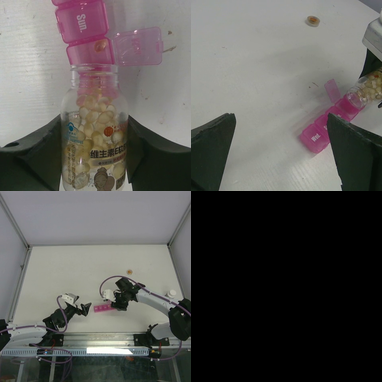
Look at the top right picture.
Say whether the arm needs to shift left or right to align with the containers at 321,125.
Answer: right
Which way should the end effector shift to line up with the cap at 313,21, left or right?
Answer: right
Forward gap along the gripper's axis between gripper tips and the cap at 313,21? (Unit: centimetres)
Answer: roughly 38.5 centimetres
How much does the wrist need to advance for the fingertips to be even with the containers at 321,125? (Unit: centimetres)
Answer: roughly 4.4 centimetres
